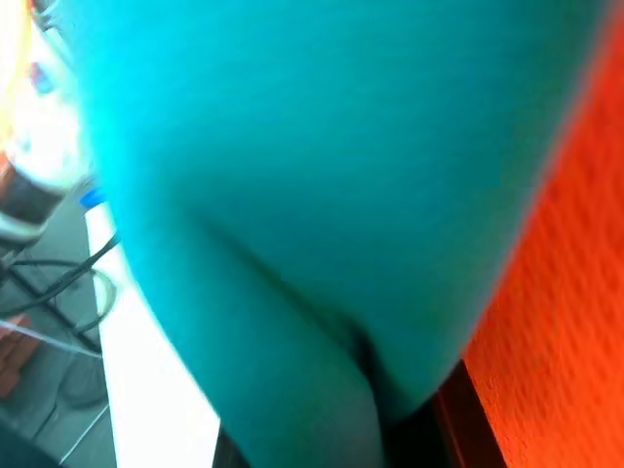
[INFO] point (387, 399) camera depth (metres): 0.062
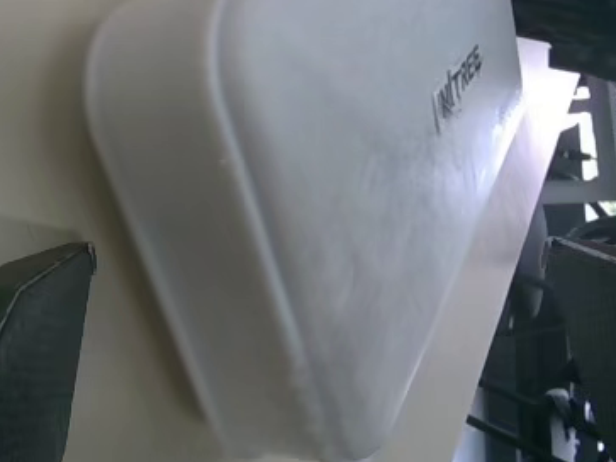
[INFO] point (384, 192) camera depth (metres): 0.121
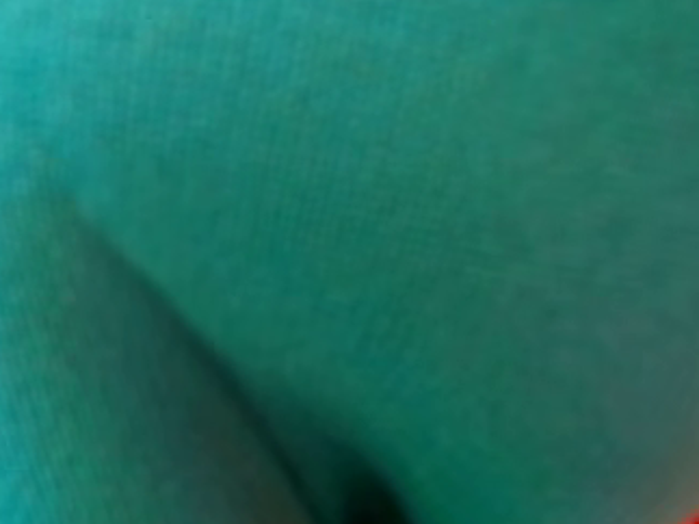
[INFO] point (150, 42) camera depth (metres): 0.049
